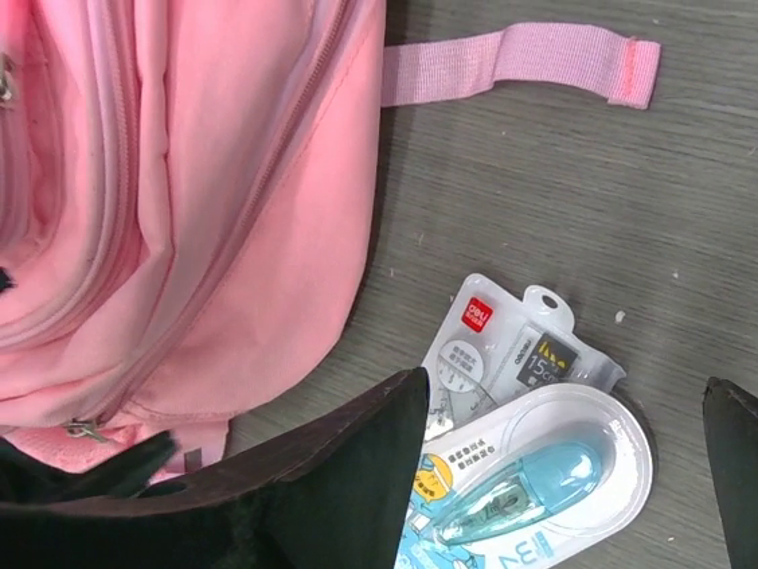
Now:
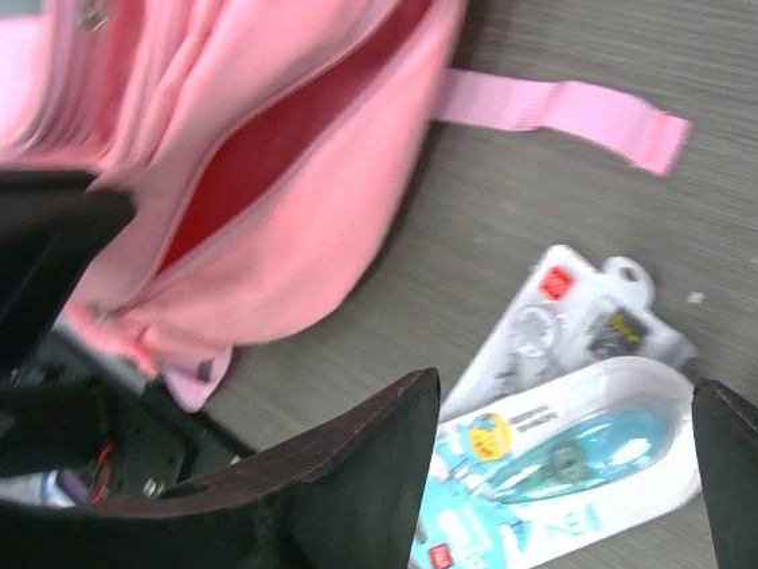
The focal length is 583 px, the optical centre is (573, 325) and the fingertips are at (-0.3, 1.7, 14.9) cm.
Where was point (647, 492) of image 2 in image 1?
[593, 516]
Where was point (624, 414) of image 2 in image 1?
[561, 443]
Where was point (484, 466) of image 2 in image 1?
[429, 506]
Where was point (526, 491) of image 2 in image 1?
[474, 527]
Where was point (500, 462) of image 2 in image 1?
[444, 500]
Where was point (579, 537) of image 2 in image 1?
[533, 565]
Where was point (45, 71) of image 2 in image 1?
out of view
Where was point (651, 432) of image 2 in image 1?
[590, 458]
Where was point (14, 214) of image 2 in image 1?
out of view
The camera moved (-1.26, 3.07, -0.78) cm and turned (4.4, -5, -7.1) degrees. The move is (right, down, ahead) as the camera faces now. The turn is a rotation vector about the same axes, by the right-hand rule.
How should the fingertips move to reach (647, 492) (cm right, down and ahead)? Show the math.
Same point in image 1: (593, 516)
Lens distortion: small
Corrected for the turn = (593, 516) rotated by (-4.4, 5, 7.1) degrees = (618, 572)
Shift in y = 572 - 492 = 80 px
Pixels from centre = 572 - 325 = 247 px
Depth = (focal length * move down - pixels from centre * move ahead) / shift = (583 * 3.07 - 247 * (-0.78)) / 80 = (1789.81 - (-192.66)) / 80 = 1982.47 / 80 = 24.8 cm
Right of the camera = (x - centre x) * depth / focal length = (647 - 573) * 24.8 / 583 = 3.1 cm
Down from the camera = (y - centre y) * depth / focal length = (492 - 325) * 24.8 / 583 = 7.1 cm
From the fingertips = (right, down, depth) - fingertips = (3.1, 7.1, 24.8) - (-0.3, 1.7, 14.9) = (3.4, 5.4, 9.9) cm
Is that point where the fingertips would close? no
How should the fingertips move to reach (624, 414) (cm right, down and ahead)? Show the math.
Same point in image 1: (561, 443)
Lens distortion: small
Corrected for the turn = (561, 443) rotated by (-4.4, 5, 7.1) degrees = (594, 491)
Shift in y = 491 - 414 = 77 px
Pixels from centre = 491 - 325 = 166 px
Depth = (focal length * move down - pixels from centre * move ahead) / shift = (583 * 3.07 - 166 * (-0.78)) / 77 = (1789.81 - (-129.48)) / 77 = 1919.29 / 77 = 24.9 cm
Right of the camera = (x - centre x) * depth / focal length = (624 - 573) * 24.9 / 583 = 2.2 cm
Down from the camera = (y - centre y) * depth / focal length = (414 - 325) * 24.9 / 583 = 3.8 cm
From the fingertips = (right, down, depth) - fingertips = (2.2, 3.8, 24.9) - (-0.3, 1.7, 14.9) = (2.5, 2.1, 10.0) cm
Is that point where the fingertips would close? no
